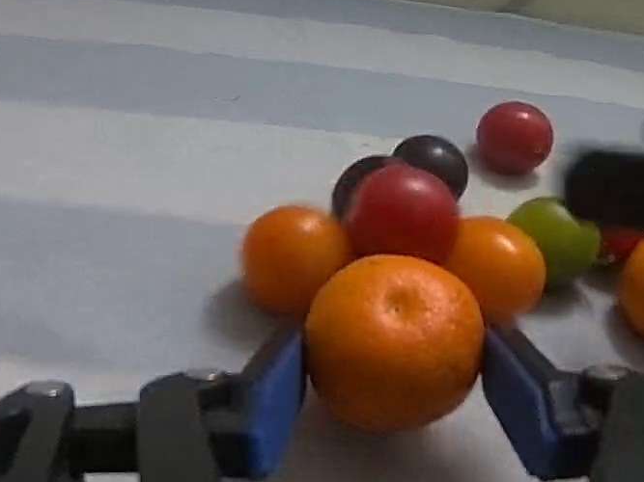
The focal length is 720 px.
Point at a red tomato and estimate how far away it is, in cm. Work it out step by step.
Pixel: (400, 209)
Edge pixels: (350, 206), (458, 217)
Span in the image = √((458 − 350)² + (217 − 206)²) = 109 px
Real span ≈ 2.9 cm
Distance from the camera = focal length × real span / span in the image = 720 × 2.9 / 109 = 19.2 cm
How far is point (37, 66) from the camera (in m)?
0.273
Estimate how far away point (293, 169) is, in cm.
25.5
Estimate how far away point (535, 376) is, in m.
0.114
